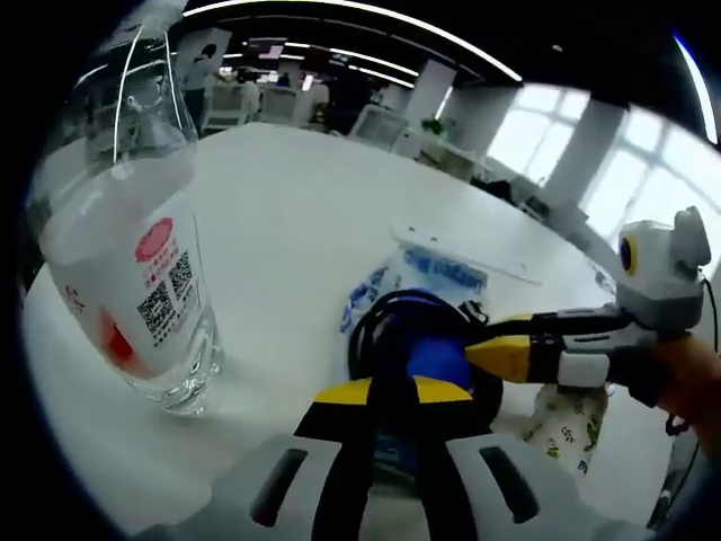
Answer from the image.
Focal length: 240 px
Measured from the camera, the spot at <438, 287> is 0.226 m away.
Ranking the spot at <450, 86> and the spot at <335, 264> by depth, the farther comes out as the spot at <450, 86>.
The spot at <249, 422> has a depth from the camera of 0.095 m.
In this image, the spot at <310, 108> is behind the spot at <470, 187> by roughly 1.084 m.
